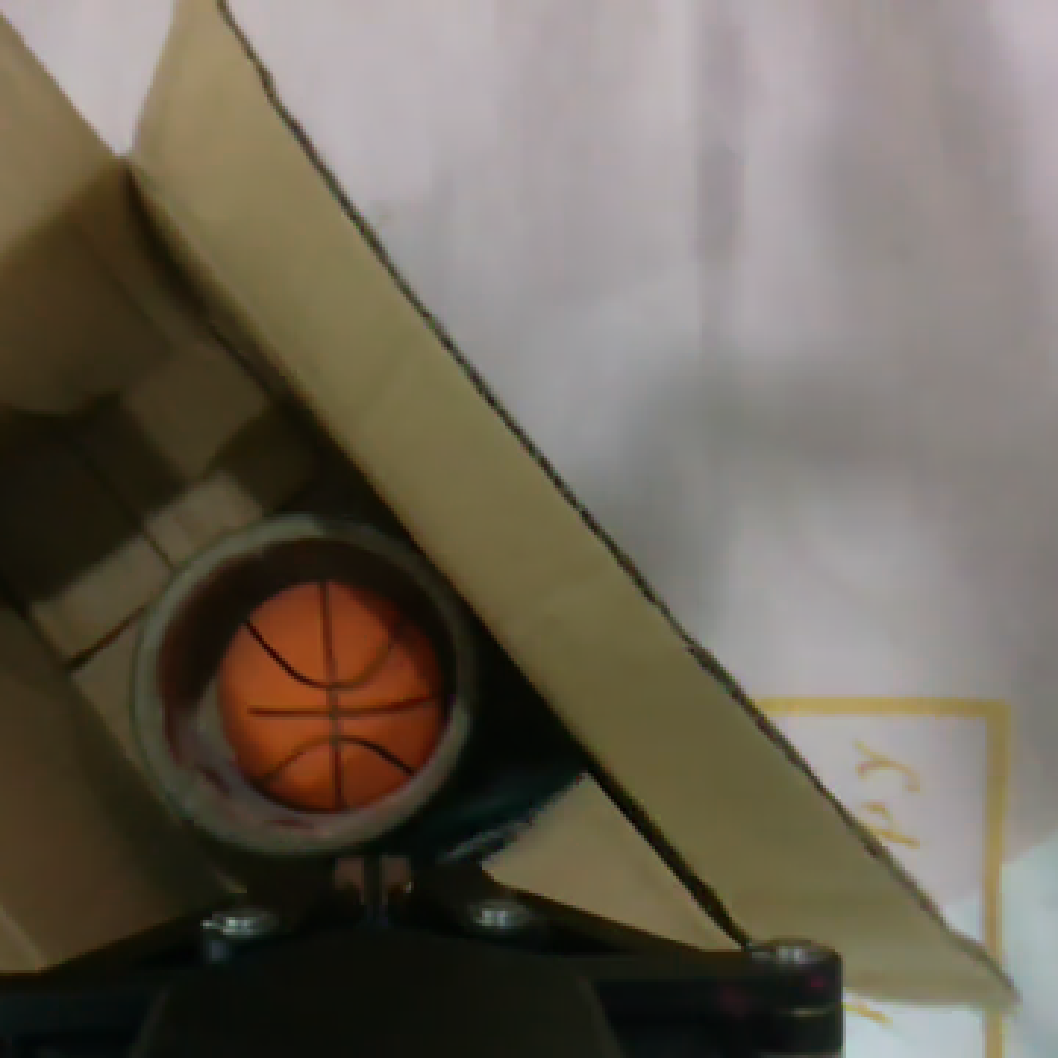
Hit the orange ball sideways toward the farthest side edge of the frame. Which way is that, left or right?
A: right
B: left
A

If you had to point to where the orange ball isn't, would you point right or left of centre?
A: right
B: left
A

